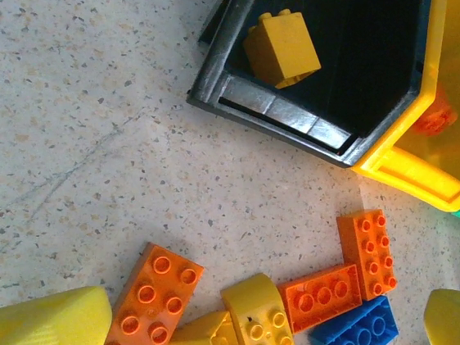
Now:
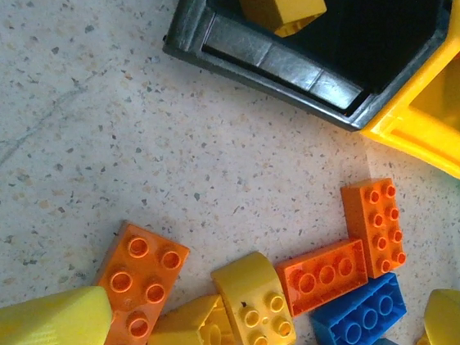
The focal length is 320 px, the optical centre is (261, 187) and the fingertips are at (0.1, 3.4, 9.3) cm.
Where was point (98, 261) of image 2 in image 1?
[125, 277]
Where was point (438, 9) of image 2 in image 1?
[411, 71]
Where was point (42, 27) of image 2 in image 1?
[92, 82]
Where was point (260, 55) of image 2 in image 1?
[266, 105]
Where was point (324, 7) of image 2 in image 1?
[319, 65]
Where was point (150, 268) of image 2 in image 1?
[171, 283]
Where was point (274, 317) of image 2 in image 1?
[276, 332]
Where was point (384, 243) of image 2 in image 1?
[376, 268]
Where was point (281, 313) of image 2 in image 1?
[283, 328]
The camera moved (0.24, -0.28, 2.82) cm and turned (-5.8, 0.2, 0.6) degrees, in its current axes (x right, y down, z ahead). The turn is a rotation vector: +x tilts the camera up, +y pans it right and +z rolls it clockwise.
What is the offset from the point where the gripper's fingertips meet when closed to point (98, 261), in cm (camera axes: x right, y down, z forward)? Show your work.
In image 1: (125, 277)
Lens distortion: small
Corrected for the turn = (125, 277) rotated by (5.8, -0.2, -0.6) degrees = (128, 244)
Shift in x = 128 - 98 = 30 px
Pixels from centre = 128 - 261 = -133 px
Depth = (focal length × move right - pixels from centre × move ahead) / shift = (320 × 0.24 - (-133) × 2.82) / 30 = (76.8 - (-375.06)) / 30 = 451.86 / 30 = 15.1 cm
Right of the camera ≈ -7.8 cm
Down from the camera ≈ 3.6 cm
From the fingertips = (right, down, depth) - fingertips = (-7.8, 3.6, 15.1) - (0.1, 3.4, 9.3) = (-7.9, 0.2, 5.8) cm
Between the fingers? no
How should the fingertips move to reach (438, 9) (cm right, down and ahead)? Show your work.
In image 1: (411, 71)
Lens distortion: small
Corrected for the turn = (411, 71) rotated by (5.8, -0.2, -0.6) degrees = (415, 31)
Shift in x = 415 - 438 = -23 px
Pixels from centre = 415 - 261 = 154 px
Depth = (focal length × move right - pixels from centre × move ahead) / shift = (320 × 0.24 - 154 × 2.82) / (-23) = (76.8 - 434.28) / (-23) = -357.48 / (-23) = 15.5 cm
Right of the camera = (x - centre x) × depth / focal length = (438 - 261) × 15.5 / 320 = 8.6 cm
Down from the camera = (y - centre y) × depth / focal length = (9 - 187) × 15.5 / 320 = -8.6 cm
From the fingertips = (right, down, depth) - fingertips = (8.6, -8.6, 15.5) - (0.1, 3.4, 9.3) = (8.5, -12.0, 6.2) cm
Between the fingers? no
